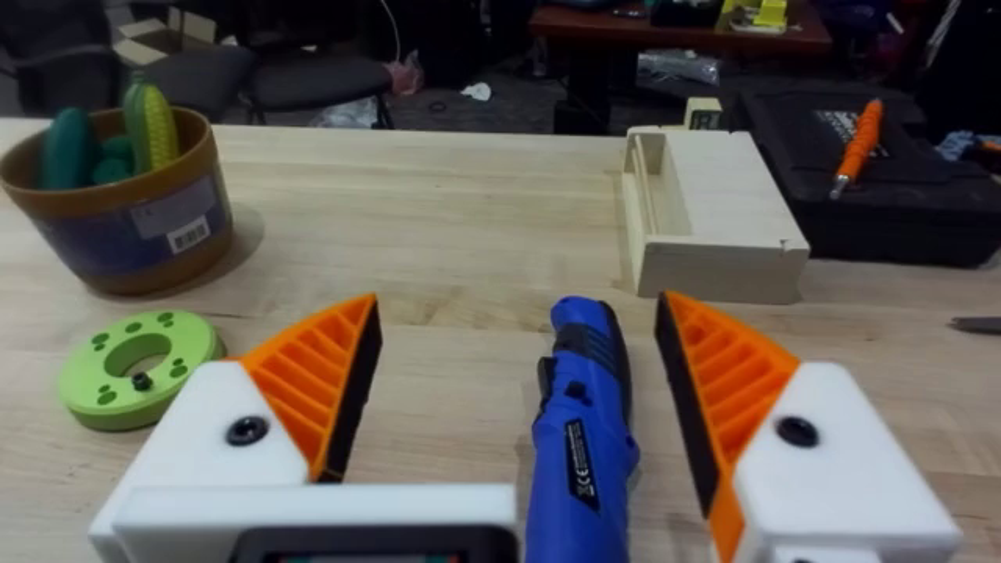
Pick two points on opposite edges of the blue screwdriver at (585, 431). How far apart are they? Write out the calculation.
Actual size ≈ 5.2 cm
Edge pixels: (532, 427), (632, 435)
Size in pixels = sqrt((632 - 532)^2 + (435 - 427)^2) = 100 px
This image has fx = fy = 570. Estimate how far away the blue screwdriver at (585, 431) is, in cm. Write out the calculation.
Distance from the camera = focal length * actual size / size in pixels = 570 * 5.2 / 100 = 29.6 cm
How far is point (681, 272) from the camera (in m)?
0.416
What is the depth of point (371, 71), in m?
2.050
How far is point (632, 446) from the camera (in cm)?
29.6
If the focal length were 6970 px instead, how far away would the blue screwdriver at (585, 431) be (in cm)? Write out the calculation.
Distance from the camera = focal length * actual size / size in pixels = 6970 * 5.2 / 100 = 362.4 cm
